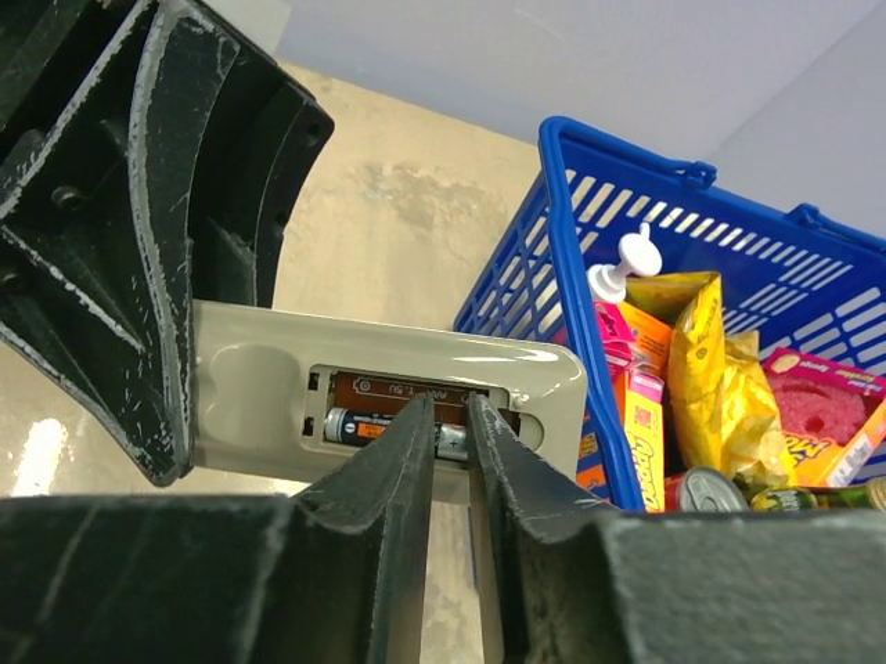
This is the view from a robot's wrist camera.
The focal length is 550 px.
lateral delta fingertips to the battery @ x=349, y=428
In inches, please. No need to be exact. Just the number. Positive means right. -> -1
